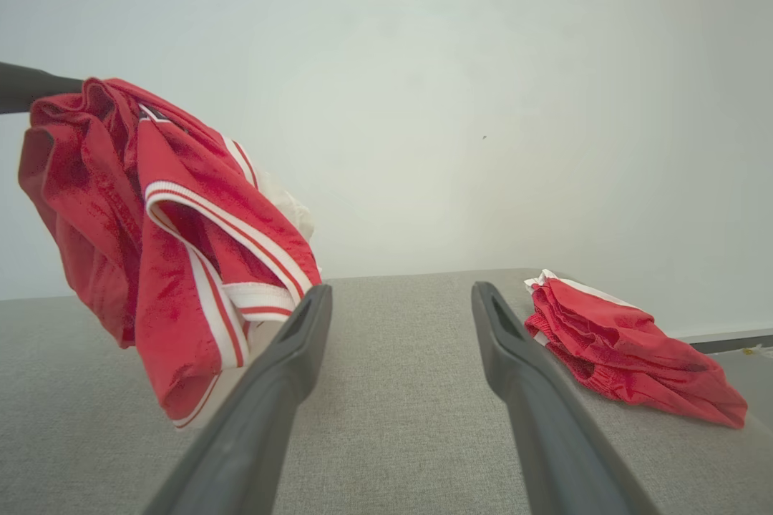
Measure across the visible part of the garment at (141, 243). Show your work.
Real span ~ 13.0 cm
Endpoints: (76, 293), (249, 163)
Span in pixels = sqrt((249 - 76)**2 + (293 - 163)**2) = 216 px
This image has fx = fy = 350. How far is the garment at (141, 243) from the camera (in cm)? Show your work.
Depth = focal length * real span / span in pixels = 350 * 13.0 / 216 = 21.1 cm
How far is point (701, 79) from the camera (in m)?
0.611
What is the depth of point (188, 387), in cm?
19.8
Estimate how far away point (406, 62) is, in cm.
57.9
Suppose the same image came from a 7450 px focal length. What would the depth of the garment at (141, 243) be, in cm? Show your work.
Depth = focal length * real span / span in pixels = 7450 * 13.0 / 216 = 448.4 cm
